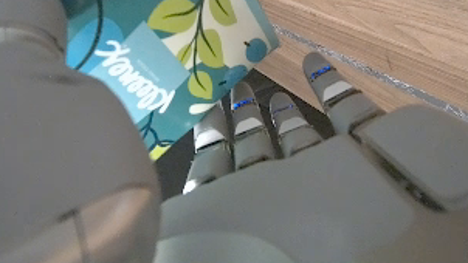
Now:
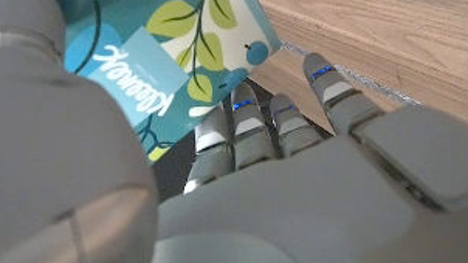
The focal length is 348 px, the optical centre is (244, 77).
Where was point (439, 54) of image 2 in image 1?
[424, 42]
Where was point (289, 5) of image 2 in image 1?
out of view
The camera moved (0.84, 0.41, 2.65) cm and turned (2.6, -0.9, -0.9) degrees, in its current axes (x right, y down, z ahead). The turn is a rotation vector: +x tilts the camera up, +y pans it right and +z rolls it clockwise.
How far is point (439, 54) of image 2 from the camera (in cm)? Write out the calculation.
Same point in image 1: (424, 42)
Lens distortion: small
With the camera's turn undone = (424, 42) rotated by (-2.6, 0.9, 0.9) degrees = (431, 61)
Parallax in x = 431 - 439 = -8 px, too small to triangulate
Depth: about 28.0 cm
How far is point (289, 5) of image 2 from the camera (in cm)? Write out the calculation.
Same point in image 1: out of view, so can't triangulate
Depth: about 41.8 cm
